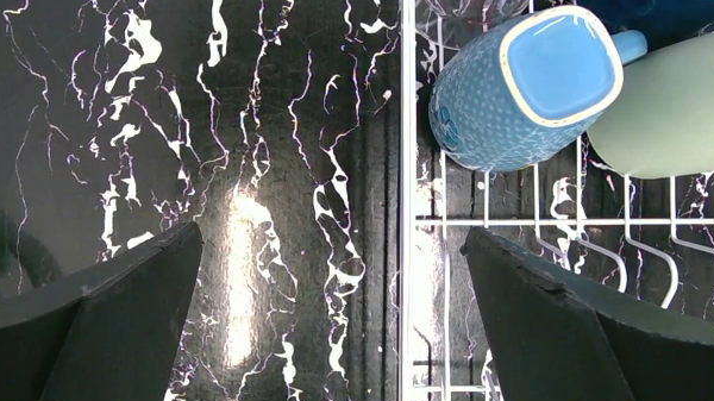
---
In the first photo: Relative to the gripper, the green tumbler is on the right.
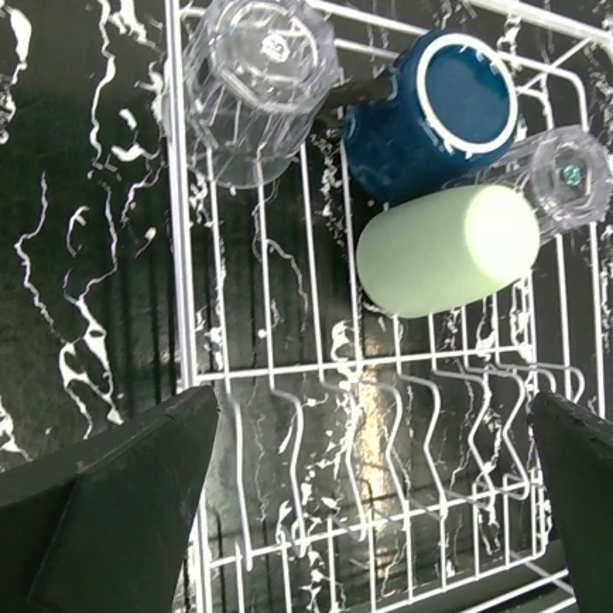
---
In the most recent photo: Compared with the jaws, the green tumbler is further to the right in the image.
